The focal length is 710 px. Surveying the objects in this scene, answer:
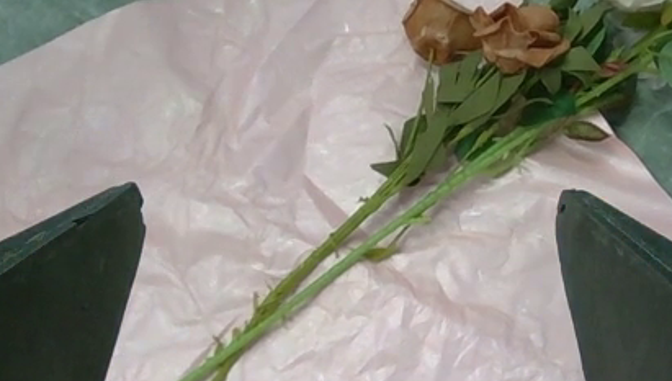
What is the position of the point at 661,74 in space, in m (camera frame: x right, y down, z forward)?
(0.193, -0.069, 0.406)

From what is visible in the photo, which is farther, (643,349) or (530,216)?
(530,216)

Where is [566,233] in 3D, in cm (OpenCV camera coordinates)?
(4.6, 0.8, 14.1)

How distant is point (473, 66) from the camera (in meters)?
0.399

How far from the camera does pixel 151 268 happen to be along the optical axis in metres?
0.429

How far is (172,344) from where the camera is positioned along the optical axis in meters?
0.414

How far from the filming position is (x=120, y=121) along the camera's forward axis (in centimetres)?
46.1

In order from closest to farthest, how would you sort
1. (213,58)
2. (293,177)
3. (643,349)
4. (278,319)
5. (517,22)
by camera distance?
(643,349), (517,22), (278,319), (293,177), (213,58)

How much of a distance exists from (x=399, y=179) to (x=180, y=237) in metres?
0.135

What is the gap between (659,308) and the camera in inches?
3.74

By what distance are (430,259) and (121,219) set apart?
0.289 meters

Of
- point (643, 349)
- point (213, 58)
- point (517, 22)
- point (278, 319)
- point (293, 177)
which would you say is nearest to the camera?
point (643, 349)

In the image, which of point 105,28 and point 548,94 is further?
point 105,28

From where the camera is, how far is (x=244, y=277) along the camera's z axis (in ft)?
1.375

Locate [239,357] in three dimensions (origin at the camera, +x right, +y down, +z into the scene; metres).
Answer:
(-0.053, 0.091, 0.407)

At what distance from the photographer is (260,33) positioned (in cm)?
46.8

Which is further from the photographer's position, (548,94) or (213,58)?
(213,58)

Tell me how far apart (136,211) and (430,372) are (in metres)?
0.271

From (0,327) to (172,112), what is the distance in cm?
36.9

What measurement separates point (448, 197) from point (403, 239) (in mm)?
37

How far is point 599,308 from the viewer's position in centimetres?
12.1

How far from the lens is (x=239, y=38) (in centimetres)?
47.1

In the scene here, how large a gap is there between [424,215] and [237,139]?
0.125m
